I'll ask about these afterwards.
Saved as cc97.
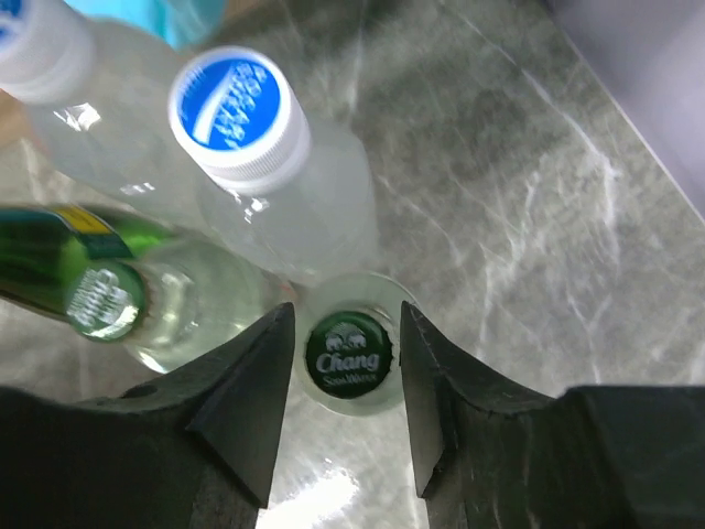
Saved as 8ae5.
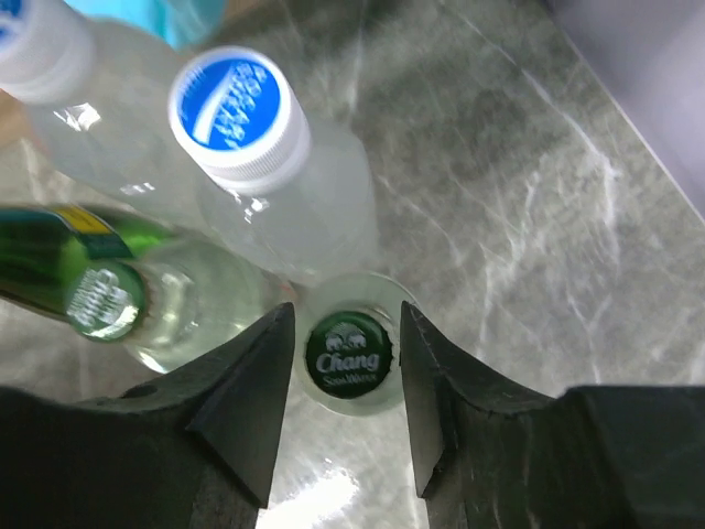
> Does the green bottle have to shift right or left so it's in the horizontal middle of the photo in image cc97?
right
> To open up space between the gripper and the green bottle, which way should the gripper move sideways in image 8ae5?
right
